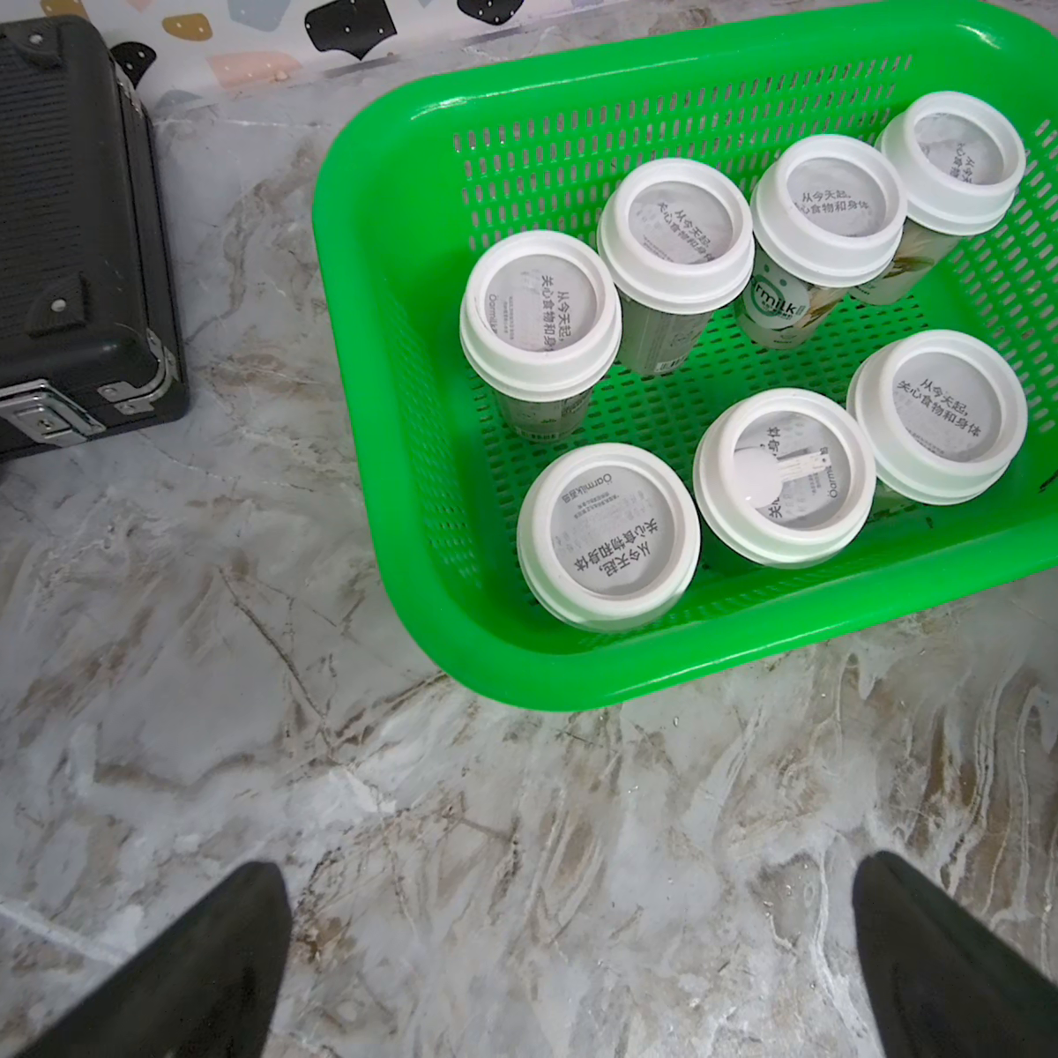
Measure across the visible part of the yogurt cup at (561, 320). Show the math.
Physical size ≈ 6.6 cm
Edges: (478, 374), (614, 287)
Size in pixels = √((614 − 478)² + (374 − 287)²) = 161 px
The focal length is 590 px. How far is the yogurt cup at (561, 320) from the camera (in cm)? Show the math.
Depth = focal length × physical size / size in pixels = 590 × 6.6 / 161 = 24.2 cm
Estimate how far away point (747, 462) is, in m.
0.239
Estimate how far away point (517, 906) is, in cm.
26.0
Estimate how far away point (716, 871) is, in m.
0.268
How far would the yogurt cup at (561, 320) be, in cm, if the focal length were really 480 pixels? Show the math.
Depth = focal length × physical size / size in pixels = 480 × 6.6 / 161 = 19.7 cm
